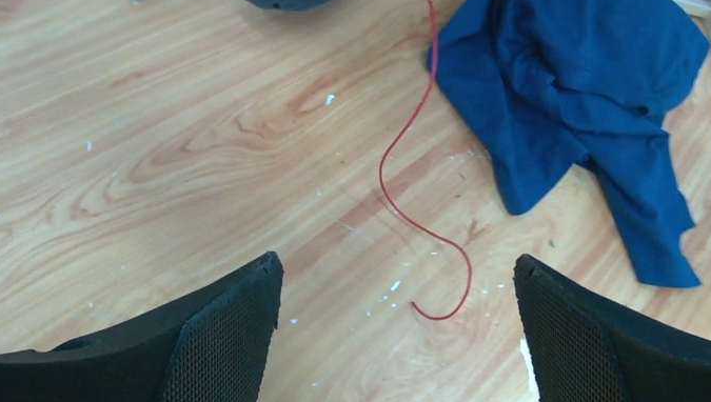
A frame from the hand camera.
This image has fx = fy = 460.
From the viewpoint of this photo, the surface at (658, 156) is 36.6 cm away.
Relative to the camera, the surface at (317, 349) sits at a depth of 28.2 cm.
The surface at (678, 379) is at a depth of 5.8 cm.
From the viewpoint of this photo, the surface at (14, 18) is 33.7 cm away.
The surface at (107, 53) appears at a camera distance of 34.0 cm.
Measured in 3D, the distance from the surface at (658, 156) to the surface at (317, 349) is 32.3 cm.
The camera sees the surface at (398, 229) at a depth of 32.4 cm.
The 3D distance between the surface at (678, 379) and the surface at (398, 229) comes to 26.6 cm.
